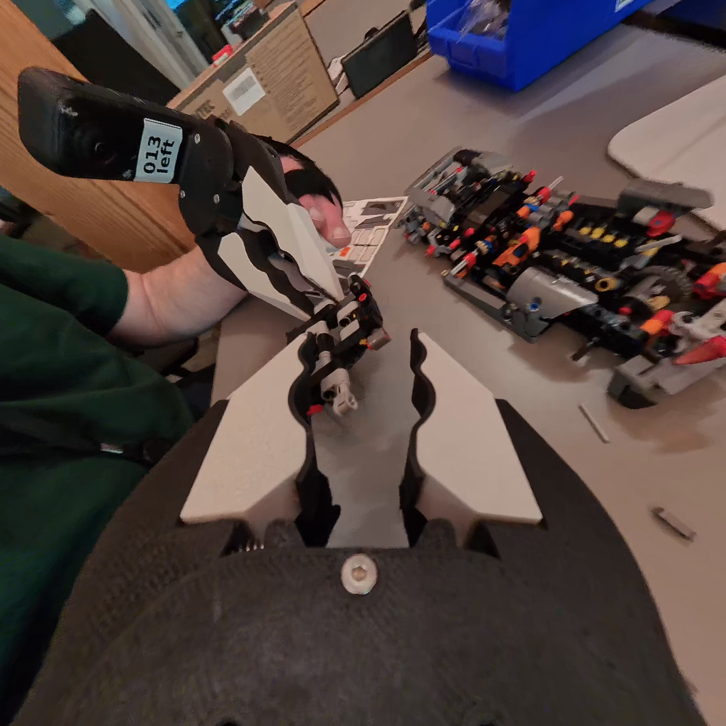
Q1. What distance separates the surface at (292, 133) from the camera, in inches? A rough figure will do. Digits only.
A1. 24

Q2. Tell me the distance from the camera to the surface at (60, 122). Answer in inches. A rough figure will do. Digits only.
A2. 6

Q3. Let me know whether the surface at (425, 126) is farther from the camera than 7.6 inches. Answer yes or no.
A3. yes

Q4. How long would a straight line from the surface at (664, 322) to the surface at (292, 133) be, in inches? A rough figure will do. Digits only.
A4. 27

